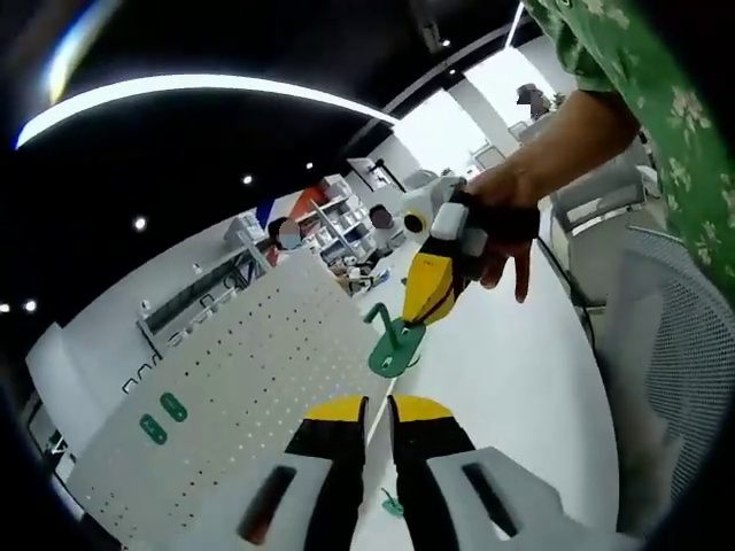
Query: Quick one: depth of the white pegboard at column 230, row 390?
Result: About 28.7 cm
Query: Relative to the green hook assembly at column 394, row 346, how far back does the spot at column 209, row 250 sit?
Result: About 252.9 cm
Query: Compare the depth of the spot at column 371, row 273 and the spot at column 339, row 452; which is closer to the camera?
Result: The spot at column 339, row 452
Query: What's the depth of the spot at column 430, row 207 in this frame?
Result: About 23.0 cm
Query: Along the viewing direction, how far away is the spot at column 416, row 144?
Result: About 497.5 cm
Query: I want the one farther from the camera, the spot at column 224, row 412 or the spot at column 436, row 237.
Result: The spot at column 224, row 412
